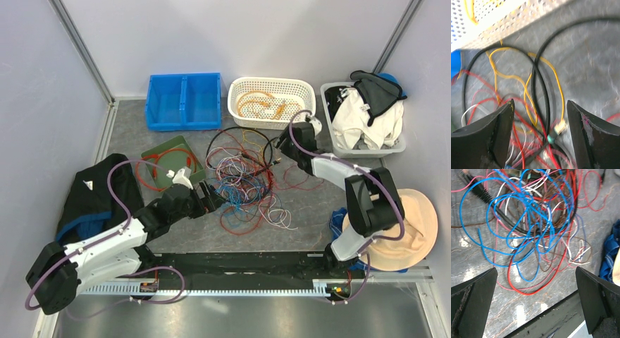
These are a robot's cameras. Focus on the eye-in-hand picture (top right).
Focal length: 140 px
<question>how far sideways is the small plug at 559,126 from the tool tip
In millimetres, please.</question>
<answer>25 mm right.</answer>
